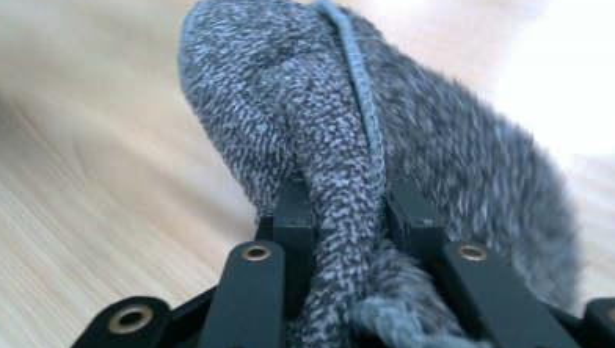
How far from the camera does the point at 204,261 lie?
0.135m

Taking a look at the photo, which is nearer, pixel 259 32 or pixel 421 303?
pixel 421 303

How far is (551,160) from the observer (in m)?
0.145

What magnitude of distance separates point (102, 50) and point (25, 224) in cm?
12.9

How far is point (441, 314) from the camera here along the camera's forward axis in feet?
0.205

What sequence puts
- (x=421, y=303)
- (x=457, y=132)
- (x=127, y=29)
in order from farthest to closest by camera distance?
1. (x=127, y=29)
2. (x=457, y=132)
3. (x=421, y=303)

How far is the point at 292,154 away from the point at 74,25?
24.9cm

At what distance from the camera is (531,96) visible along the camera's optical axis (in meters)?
0.168

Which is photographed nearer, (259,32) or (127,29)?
(259,32)

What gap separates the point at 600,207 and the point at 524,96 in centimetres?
6.5

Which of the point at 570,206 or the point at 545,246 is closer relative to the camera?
the point at 545,246

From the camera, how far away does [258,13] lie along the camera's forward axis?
4.36 inches

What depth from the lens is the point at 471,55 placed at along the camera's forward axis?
7.45 inches

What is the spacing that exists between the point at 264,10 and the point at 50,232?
0.434 ft

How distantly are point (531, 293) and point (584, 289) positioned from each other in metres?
0.057

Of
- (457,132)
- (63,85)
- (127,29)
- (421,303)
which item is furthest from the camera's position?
(127,29)

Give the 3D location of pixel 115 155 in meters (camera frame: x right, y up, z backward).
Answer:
(-0.097, 0.009, -0.173)

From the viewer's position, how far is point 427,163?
10.3cm

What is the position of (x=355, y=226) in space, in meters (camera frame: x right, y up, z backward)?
(0.011, -0.012, -0.080)

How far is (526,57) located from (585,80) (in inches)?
1.22

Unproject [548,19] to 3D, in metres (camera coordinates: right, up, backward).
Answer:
(0.145, 0.093, -0.201)

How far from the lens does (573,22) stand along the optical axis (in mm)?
197

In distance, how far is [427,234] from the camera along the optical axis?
7.5 centimetres
